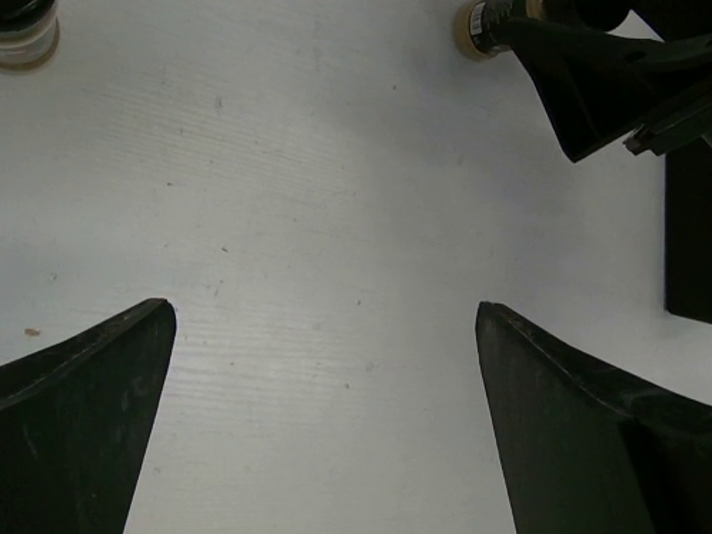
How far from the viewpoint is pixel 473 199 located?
1.288 feet

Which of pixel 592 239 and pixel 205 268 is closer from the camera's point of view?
pixel 205 268

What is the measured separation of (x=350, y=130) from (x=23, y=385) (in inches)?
10.97

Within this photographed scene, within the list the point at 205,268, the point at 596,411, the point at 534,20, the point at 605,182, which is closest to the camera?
the point at 596,411

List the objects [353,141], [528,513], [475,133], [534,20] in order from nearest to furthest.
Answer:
[528,513], [534,20], [353,141], [475,133]

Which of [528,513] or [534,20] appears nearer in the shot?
[528,513]

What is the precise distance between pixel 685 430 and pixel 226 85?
28.6 cm

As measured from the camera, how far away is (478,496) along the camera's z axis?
43.9cm

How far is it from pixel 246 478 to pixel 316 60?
25.5cm

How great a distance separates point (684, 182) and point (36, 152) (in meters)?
0.475

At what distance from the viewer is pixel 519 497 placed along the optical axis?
117 millimetres

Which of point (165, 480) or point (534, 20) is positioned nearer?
point (534, 20)

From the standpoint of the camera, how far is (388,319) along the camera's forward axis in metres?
0.375

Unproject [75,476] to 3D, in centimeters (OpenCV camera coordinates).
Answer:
(-4.9, 3.7, 9.8)

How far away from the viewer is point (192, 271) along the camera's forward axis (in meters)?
0.311

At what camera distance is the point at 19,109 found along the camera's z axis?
260mm

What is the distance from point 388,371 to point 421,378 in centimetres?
2.8

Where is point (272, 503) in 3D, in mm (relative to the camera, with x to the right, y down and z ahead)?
(-53, 149, 357)

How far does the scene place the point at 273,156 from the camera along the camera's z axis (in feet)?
1.055

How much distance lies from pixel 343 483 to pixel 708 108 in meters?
0.300

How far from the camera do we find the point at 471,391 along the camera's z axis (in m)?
0.419

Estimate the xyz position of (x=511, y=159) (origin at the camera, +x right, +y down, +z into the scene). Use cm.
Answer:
(11.1, -7.7, 40.2)

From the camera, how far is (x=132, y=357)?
0.122 metres
